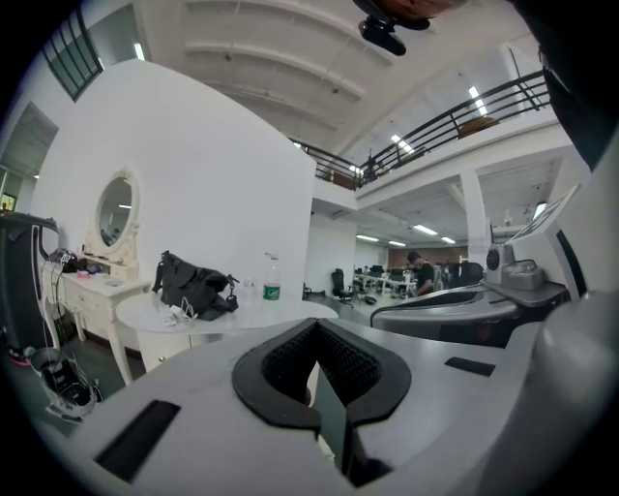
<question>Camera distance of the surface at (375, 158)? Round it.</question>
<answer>Roughly 3.55 m.</answer>
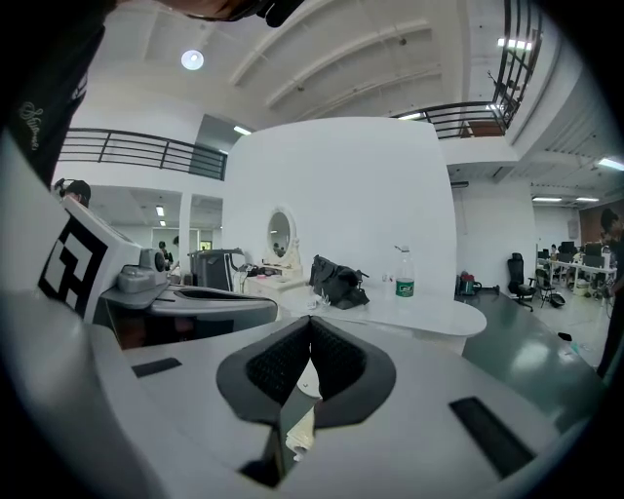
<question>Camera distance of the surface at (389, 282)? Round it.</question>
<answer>Roughly 0.86 m.</answer>
